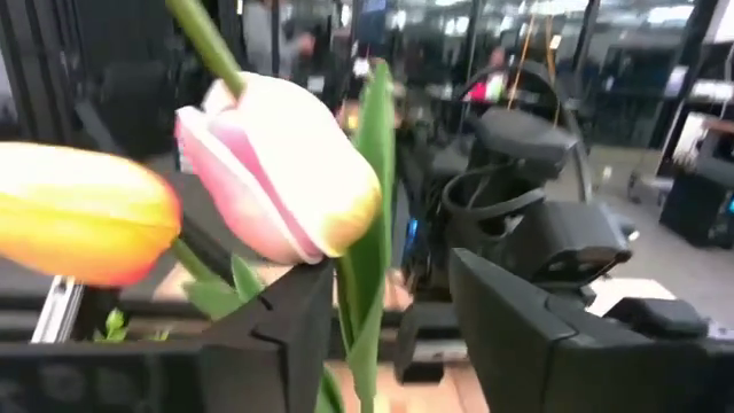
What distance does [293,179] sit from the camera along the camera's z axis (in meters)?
0.09

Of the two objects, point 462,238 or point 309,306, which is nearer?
point 309,306

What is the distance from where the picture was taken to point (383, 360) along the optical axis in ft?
1.33

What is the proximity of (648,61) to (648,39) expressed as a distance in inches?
8.48

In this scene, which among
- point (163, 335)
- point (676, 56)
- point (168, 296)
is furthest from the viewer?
point (676, 56)

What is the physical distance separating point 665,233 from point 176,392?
11.803 feet

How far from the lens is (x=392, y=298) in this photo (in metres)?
0.49

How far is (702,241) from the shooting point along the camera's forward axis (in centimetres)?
260.7

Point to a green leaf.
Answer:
(373, 232)

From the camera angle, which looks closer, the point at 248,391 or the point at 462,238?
the point at 248,391

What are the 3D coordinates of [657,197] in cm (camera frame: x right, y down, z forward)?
(260.5, -4.6, 327.5)

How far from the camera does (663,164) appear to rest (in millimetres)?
3470

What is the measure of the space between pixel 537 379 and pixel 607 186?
4.35 metres

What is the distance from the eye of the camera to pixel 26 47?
279 millimetres

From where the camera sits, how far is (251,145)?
0.278ft

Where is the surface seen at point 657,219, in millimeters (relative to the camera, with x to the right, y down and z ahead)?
(2422, 137, 3045)

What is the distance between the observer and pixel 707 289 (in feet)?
6.93

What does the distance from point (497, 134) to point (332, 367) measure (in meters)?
0.30
